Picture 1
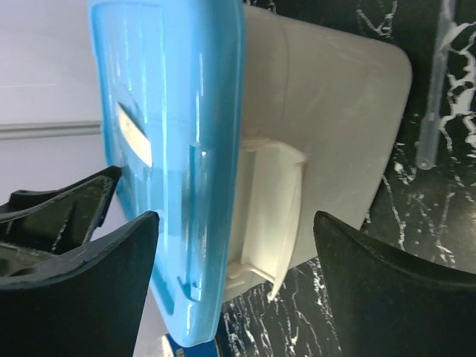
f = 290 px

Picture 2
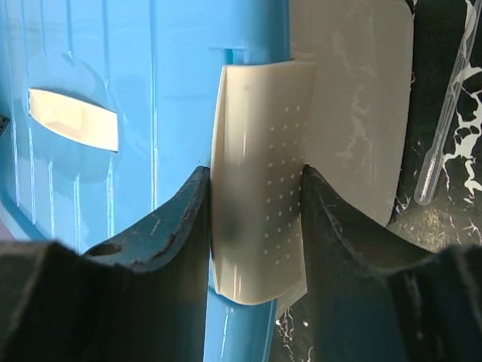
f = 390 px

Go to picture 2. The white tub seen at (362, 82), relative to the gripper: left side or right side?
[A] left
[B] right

[B]

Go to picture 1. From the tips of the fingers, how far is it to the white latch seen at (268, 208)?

18 mm

